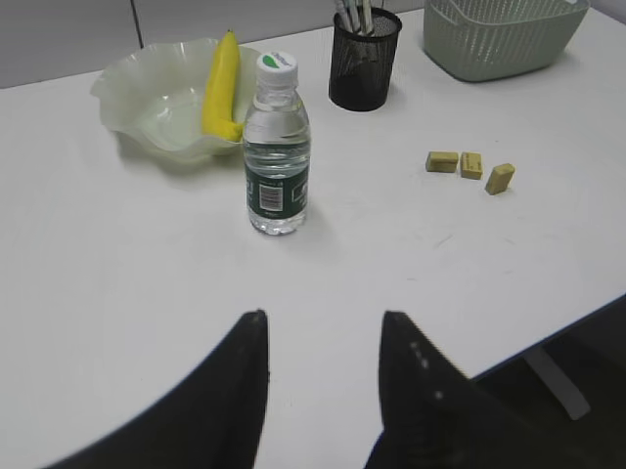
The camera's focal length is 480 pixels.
[request] Compared to 100 mm, is the bottle wider?
[reply] Nope.
[request] the erasers or the bottle nearer to camera
[reply] The closer one is the bottle.
[request] Find the depth of the pen holder. Give it in millimeters.
[reply] It's about 570 mm away.
